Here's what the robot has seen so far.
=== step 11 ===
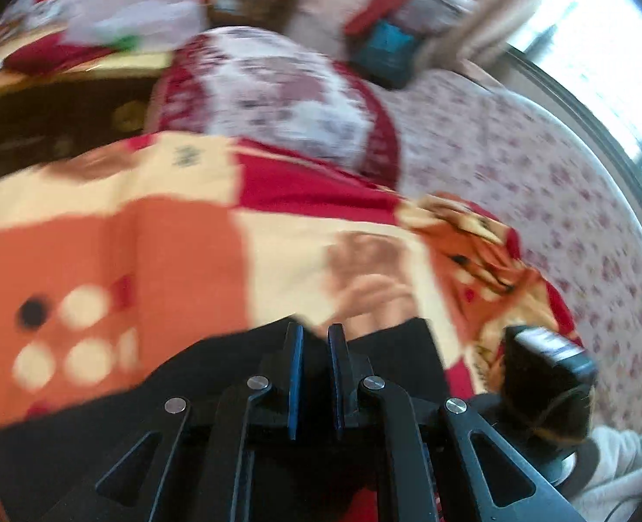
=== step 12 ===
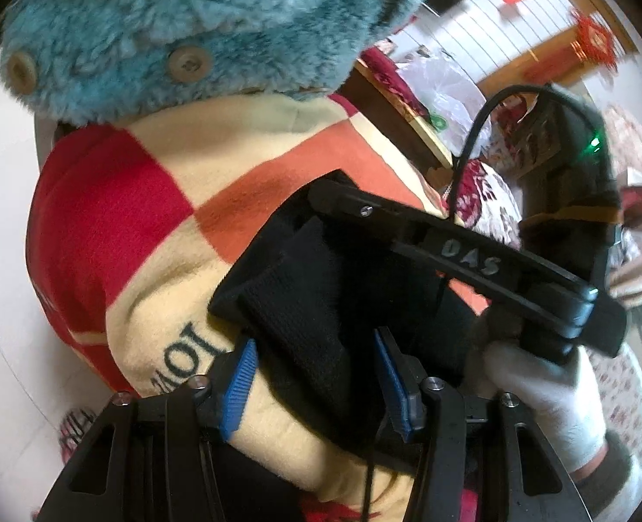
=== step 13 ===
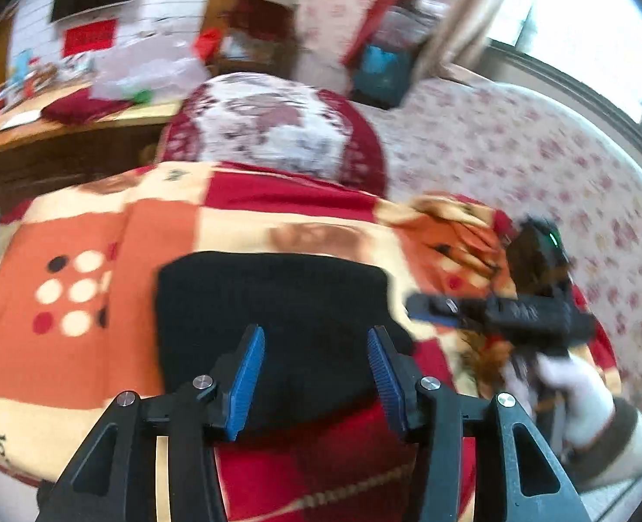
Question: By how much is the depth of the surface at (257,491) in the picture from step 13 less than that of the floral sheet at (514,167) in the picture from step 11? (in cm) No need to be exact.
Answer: 37 cm

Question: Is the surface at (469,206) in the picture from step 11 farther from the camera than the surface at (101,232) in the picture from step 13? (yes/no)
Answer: yes

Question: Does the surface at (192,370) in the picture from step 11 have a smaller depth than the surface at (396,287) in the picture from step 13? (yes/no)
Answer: yes

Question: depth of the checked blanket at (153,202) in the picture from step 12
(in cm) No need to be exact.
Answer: 10 cm

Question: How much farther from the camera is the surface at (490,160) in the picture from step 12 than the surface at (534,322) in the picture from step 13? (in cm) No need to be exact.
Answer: 114 cm

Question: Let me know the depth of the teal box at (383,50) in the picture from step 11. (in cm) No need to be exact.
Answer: 75 cm

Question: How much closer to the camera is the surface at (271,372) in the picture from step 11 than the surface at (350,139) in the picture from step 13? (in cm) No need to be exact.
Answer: 49 cm

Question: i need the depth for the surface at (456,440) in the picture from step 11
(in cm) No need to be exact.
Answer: 5 cm

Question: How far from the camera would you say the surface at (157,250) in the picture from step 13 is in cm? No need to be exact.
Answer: 26 cm

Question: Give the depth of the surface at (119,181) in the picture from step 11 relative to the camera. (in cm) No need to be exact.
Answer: 20 cm

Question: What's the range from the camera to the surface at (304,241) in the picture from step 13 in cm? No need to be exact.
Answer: 36 cm

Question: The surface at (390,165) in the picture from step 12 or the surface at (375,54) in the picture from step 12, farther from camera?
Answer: the surface at (375,54) in the picture from step 12

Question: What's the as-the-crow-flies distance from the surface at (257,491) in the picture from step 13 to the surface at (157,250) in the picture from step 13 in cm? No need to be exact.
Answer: 26 cm

